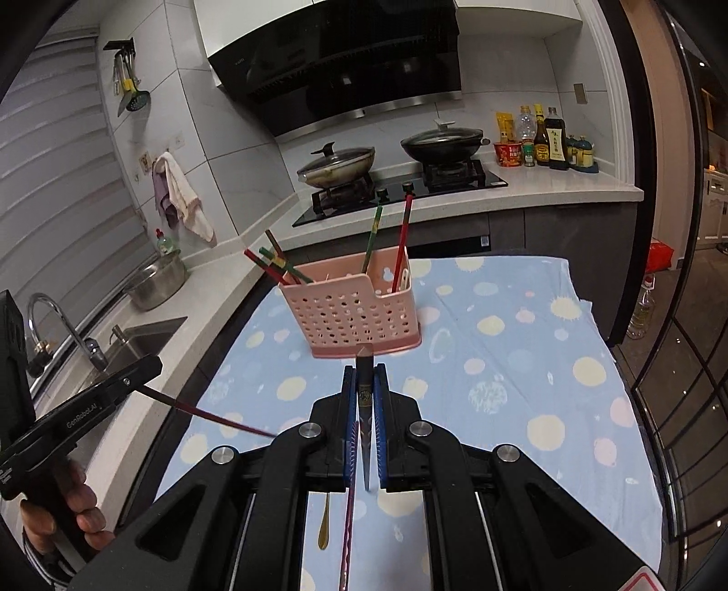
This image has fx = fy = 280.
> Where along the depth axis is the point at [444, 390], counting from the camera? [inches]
13.8 inches
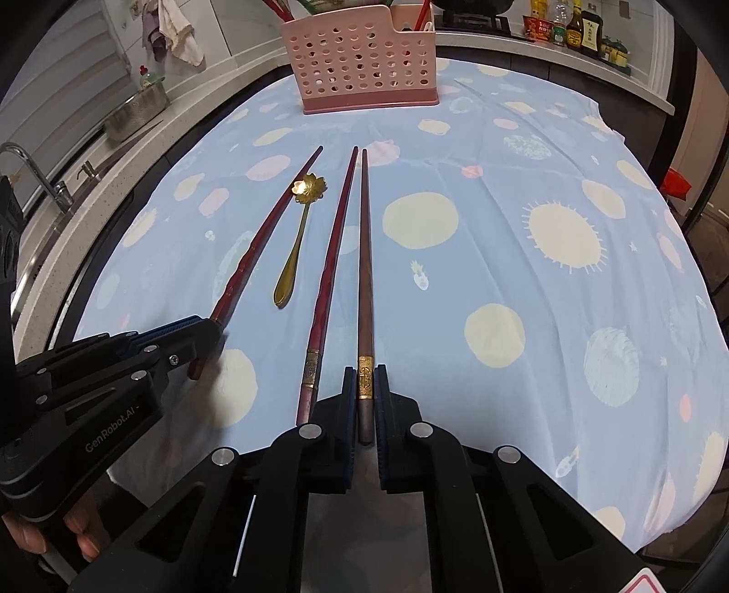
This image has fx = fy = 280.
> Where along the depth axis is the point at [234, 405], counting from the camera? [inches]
5.4 inches
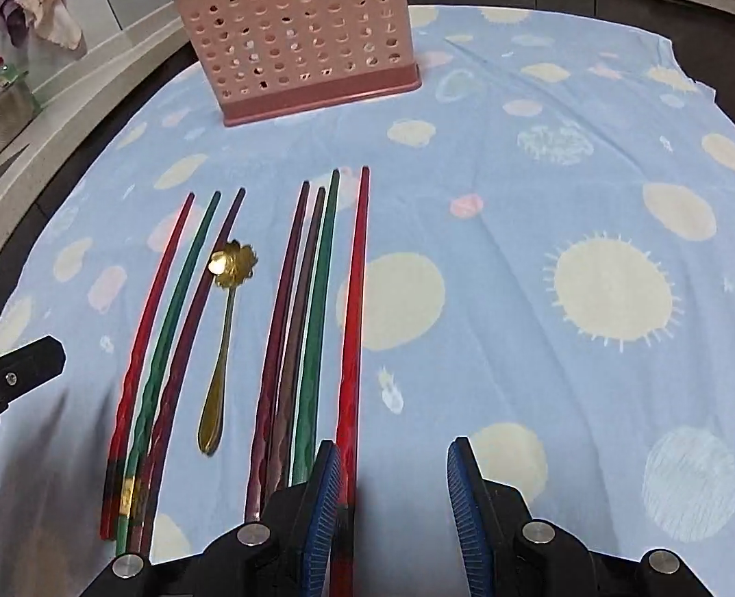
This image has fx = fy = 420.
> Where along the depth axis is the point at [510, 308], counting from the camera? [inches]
7.1 inches
